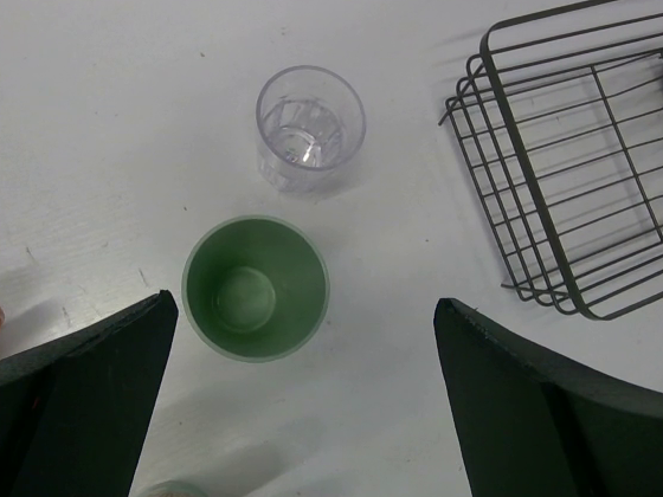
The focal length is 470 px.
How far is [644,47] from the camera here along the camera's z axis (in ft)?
1.860

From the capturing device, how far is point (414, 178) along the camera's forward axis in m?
0.457

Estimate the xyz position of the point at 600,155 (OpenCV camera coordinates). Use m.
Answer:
(0.301, -0.104, 0.521)

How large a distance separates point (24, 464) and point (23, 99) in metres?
0.396

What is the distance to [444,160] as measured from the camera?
0.468 meters

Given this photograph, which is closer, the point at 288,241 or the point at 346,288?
the point at 288,241

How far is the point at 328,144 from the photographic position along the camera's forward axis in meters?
0.425

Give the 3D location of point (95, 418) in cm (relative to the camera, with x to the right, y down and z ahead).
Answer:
(-5.1, 3.7, 9.8)

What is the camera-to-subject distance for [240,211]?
16.03 inches

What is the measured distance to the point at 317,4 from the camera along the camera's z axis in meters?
0.462

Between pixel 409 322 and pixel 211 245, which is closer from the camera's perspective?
pixel 211 245

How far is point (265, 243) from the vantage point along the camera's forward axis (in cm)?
32.7

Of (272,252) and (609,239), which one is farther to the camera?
(609,239)

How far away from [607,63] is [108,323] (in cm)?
62.4

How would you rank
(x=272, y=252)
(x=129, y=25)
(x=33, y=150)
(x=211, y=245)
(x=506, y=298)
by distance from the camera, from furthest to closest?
1. (x=506, y=298)
2. (x=129, y=25)
3. (x=33, y=150)
4. (x=272, y=252)
5. (x=211, y=245)

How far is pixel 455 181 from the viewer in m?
0.468

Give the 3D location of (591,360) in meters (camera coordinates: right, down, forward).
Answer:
(0.265, 0.114, 0.474)

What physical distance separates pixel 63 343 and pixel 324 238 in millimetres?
329

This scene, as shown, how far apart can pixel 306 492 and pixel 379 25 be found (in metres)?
0.448

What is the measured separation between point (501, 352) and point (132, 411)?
91mm

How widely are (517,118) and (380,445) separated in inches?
14.25

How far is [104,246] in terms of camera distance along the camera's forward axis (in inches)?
14.69

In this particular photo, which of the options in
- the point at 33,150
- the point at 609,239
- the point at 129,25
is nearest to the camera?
the point at 33,150
